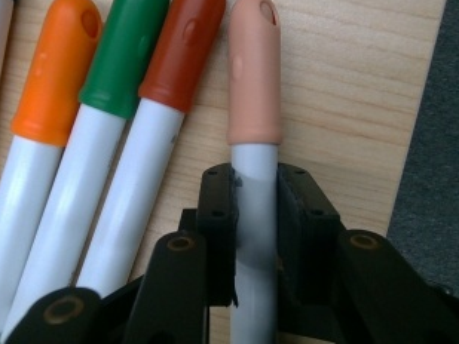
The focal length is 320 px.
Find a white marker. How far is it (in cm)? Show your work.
Position in the image: (254, 132)
Endpoints: (233, 168), (277, 168)
Size in pixels = 277 − 233 = 44 px
True size ≈ 1.1 cm
Depth = focal length × true size ÷ size in pixels = 320 × 1.1 ÷ 44 = 8.0 cm
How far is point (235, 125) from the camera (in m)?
0.083
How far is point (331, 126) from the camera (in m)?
0.111
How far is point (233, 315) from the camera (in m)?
0.087
